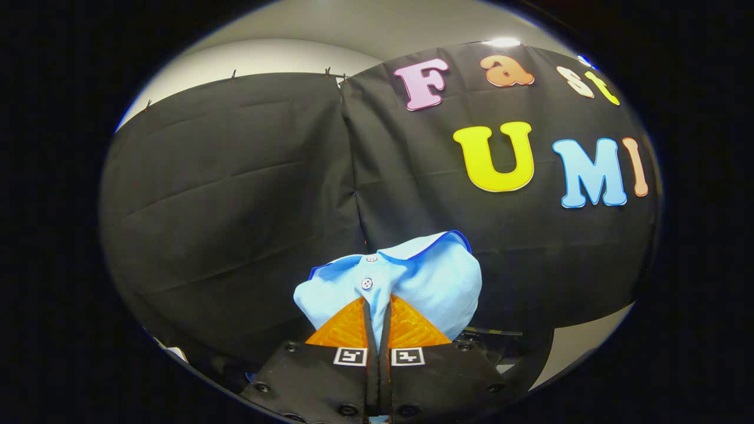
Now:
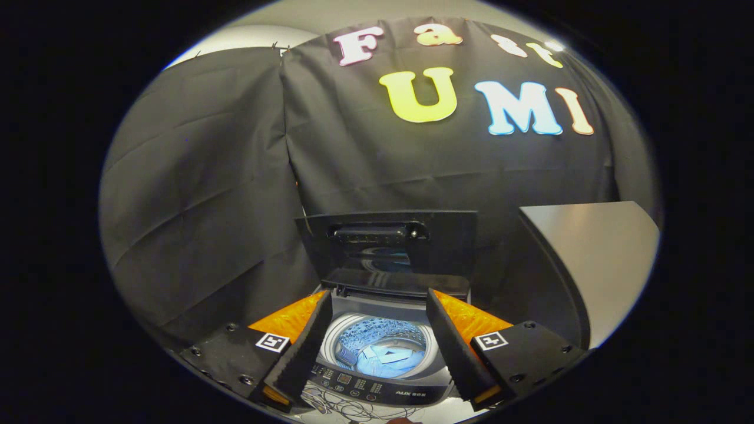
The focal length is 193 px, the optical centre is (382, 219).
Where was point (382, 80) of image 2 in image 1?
[456, 136]
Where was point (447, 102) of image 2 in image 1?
[525, 169]
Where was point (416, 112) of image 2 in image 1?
[493, 180]
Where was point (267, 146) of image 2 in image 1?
[337, 204]
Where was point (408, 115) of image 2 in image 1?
[484, 182]
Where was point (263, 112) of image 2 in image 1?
[330, 164]
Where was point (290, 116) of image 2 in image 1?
[359, 170]
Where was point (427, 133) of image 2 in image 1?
[502, 203]
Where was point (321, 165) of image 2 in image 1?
[392, 229]
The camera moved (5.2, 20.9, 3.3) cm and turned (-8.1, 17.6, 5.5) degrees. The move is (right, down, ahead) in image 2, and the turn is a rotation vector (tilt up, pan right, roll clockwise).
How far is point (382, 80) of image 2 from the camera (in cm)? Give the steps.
In image 1: (456, 136)
Lens distortion: too large to triangulate
Depth by eye ≈ 63.0 cm
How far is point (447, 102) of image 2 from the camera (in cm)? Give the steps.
In image 1: (525, 169)
Lens distortion: too large to triangulate
Depth by eye ≈ 62.9 cm
